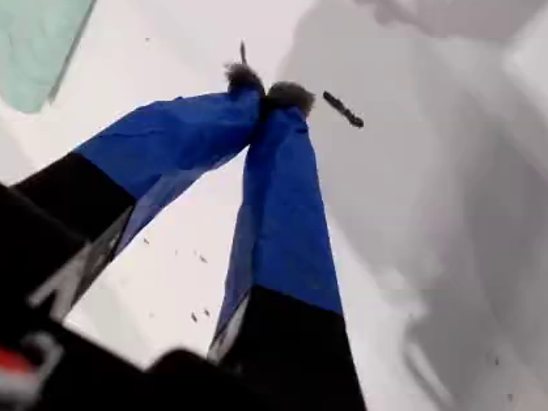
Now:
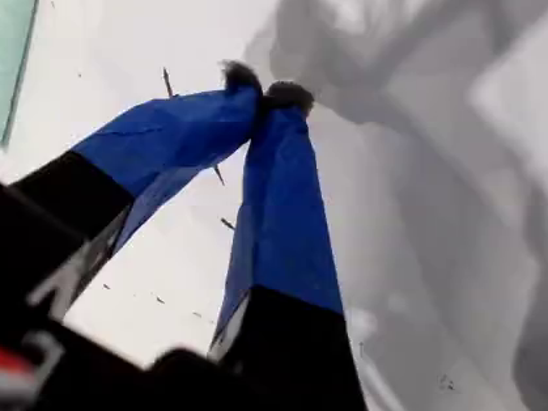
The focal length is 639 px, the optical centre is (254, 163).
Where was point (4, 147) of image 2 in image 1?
[51, 101]
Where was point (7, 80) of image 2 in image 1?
[68, 35]
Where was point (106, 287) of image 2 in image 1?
[147, 242]
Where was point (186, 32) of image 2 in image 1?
[268, 10]
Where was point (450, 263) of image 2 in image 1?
[508, 254]
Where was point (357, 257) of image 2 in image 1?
[415, 240]
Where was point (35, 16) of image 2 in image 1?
out of view
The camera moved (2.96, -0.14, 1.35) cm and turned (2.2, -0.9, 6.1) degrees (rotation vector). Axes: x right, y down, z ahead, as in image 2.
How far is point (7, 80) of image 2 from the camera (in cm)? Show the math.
In image 1: (68, 35)
Lens distortion: small
Without the rotation = (68, 35) rotated by (-2.2, 0.9, -6.1) degrees = (69, 80)
Shift in x = 69 − 7 = 62 px
Pixels from centre = 69 − 254 = -185 px
Depth = (focal length × move right − pixels from centre × move ahead) / shift = (639 × 2.96 − (-185) × 1.35) / 62 = (1891.44 − (-249.75)) / 62 = 2141.19 / 62 = 34.5 cm
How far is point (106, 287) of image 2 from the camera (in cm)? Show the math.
In image 1: (147, 242)
Lens distortion: small
Without the rotation = (147, 242) rotated by (-2.2, 0.9, -6.1) degrees = (167, 277)
Shift in x = 167 − 106 = 61 px
Pixels from centre = 167 − 254 = -87 px
Depth = (focal length × move right − pixels from centre × move ahead) / shift = (639 × 2.96 − (-87) × 1.35) / 61 = (1891.44 − (-117.45)) / 61 = 2008.89 / 61 = 32.9 cm
